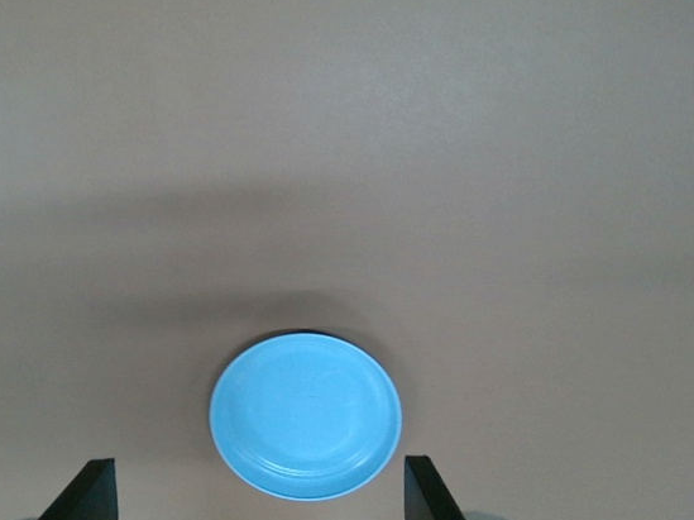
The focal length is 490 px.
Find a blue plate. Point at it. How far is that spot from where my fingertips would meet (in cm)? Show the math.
Where the fingertips would meet: pixel (260, 466), depth ≈ 16.4 cm
Blue plate: pixel (305, 419), depth ≈ 53.1 cm
Forward = object depth − fingertip depth = 53.1 − 16.4 = 36.7 cm
Right of the fingertips ≈ 2.5 cm
Down from the fingertips ≈ 8.3 cm
Total distance = √(forward² + right² + down²) = √(36.7² + 2.5² + 8.3²) = 37.7 cm
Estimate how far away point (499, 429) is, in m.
0.530
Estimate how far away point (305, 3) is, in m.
0.417
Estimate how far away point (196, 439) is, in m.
0.547
